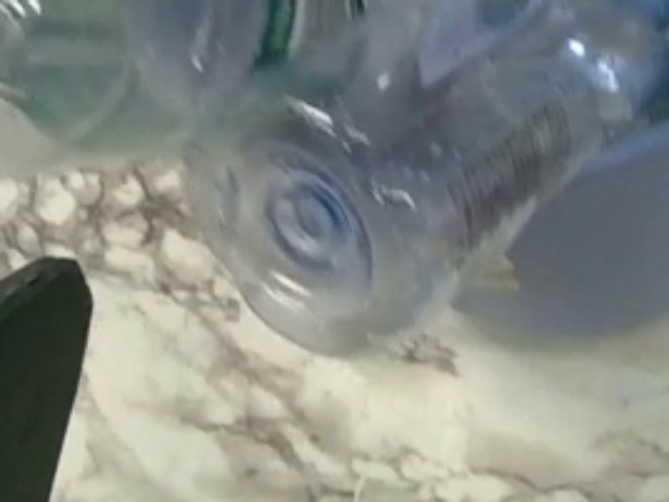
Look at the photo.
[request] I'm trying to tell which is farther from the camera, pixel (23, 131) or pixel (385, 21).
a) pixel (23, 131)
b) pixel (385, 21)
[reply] b
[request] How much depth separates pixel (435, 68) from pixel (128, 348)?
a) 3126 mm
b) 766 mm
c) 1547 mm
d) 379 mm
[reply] d
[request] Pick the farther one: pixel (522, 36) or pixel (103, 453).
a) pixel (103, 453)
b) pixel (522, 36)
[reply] a
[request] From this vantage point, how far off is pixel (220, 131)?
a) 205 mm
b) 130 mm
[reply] a
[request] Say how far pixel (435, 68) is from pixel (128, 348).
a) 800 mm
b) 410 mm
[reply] b
